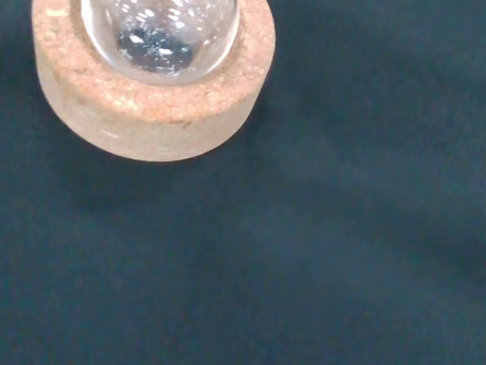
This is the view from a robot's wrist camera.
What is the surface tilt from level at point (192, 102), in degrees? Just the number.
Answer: 4
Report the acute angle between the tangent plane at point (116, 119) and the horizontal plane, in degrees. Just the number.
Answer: 87
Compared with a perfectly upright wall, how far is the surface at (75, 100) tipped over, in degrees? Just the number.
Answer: 0
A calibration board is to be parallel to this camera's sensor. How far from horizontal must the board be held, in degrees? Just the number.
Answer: 27
